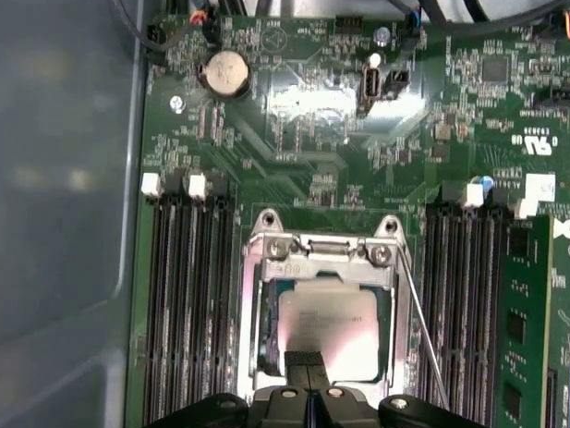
> How far does point 52,217 lie from the point of view of this shot?
It's about 11.9 cm away.
> Point 389,134 is how far from the camera?
Roughly 16.9 cm.
> Give me the range from the camera to point 417,385.
Somewhere near 16.3 cm.
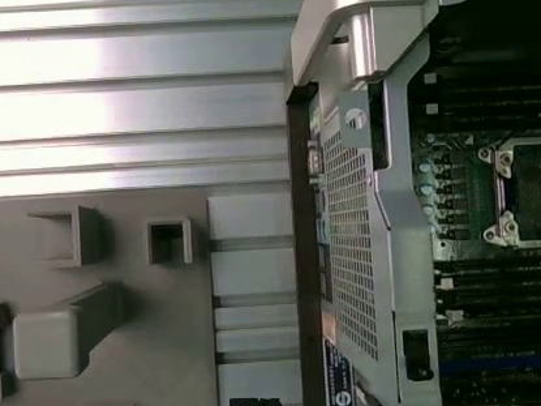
> How far does point 267,157 lie from the point of view of this shot?
It's about 37.4 cm away.
> Point 415,404 is how far from the camera?
Roughly 20.2 cm.
> Give me the range from the camera to point 360,17.
Somewhere near 21.6 cm.
